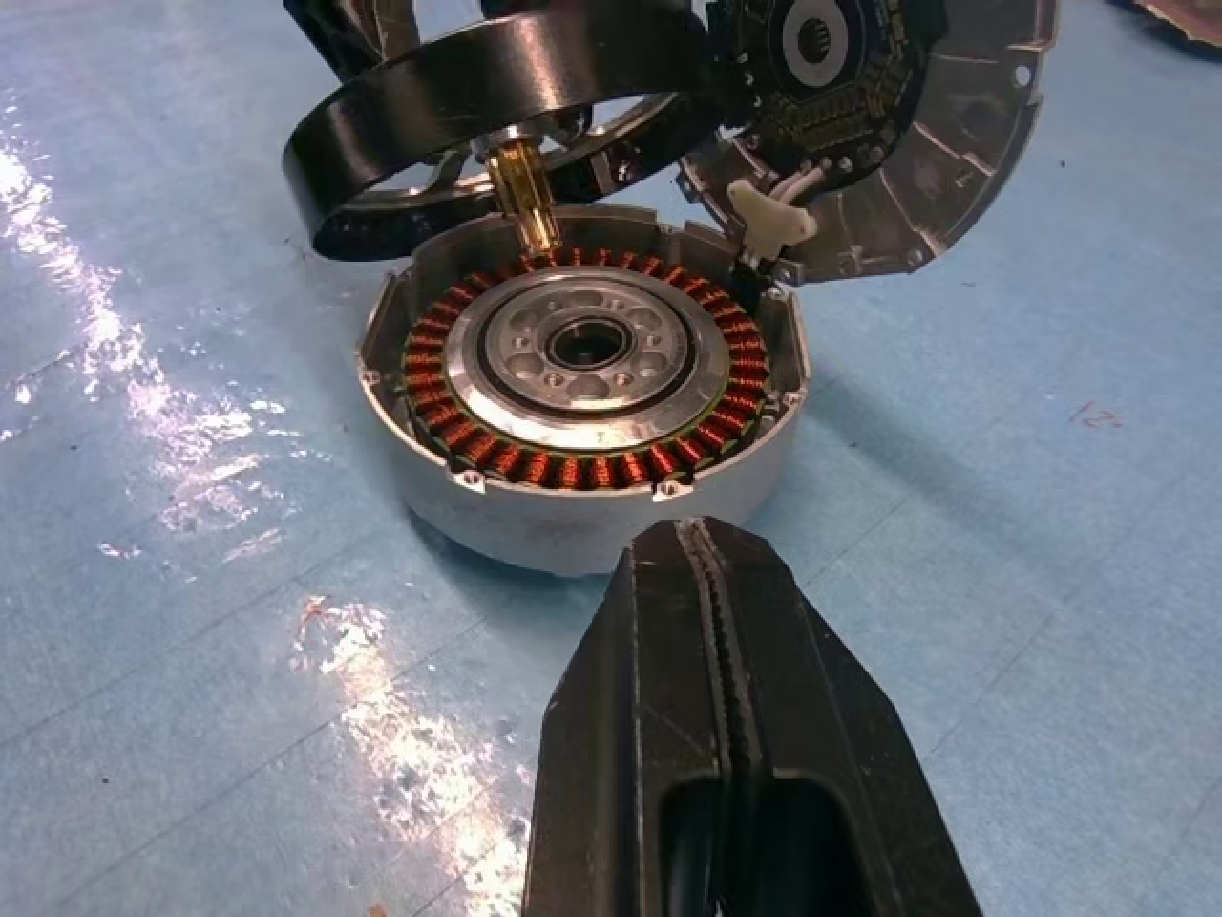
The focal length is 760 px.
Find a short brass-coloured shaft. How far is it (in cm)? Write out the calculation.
Pixel: (516, 163)
Edges: (509, 141), (538, 254)
Apparent size = sqrt((538 - 509)^2 + (254 - 141)^2) = 117 px
Actual size: about 2.5 cm
Depth = focal length * actual size / apparent size = 760 * 2.5 / 117 = 16.2 cm
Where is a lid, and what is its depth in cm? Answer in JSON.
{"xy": [884, 113], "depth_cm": 14.0}
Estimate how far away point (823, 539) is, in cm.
16.8
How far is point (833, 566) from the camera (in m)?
0.164
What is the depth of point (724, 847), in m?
0.063
